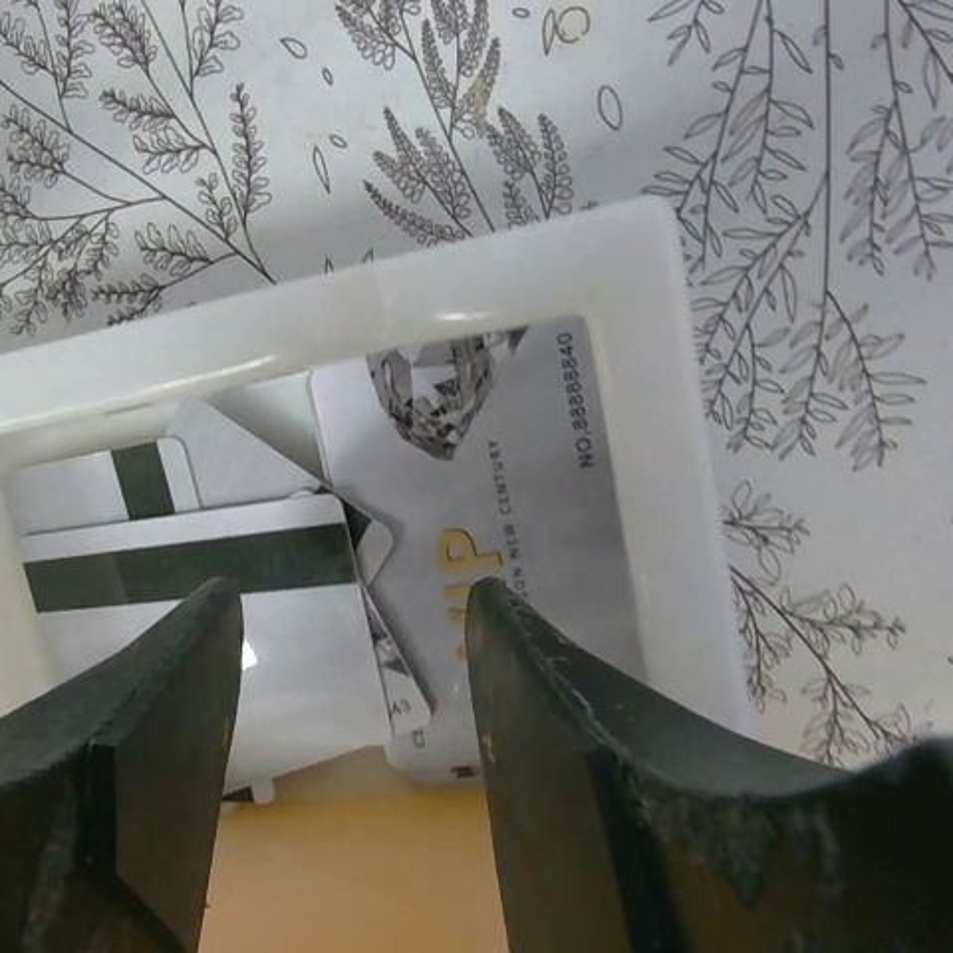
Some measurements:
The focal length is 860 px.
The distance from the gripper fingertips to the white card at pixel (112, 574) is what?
7.4 centimeters.
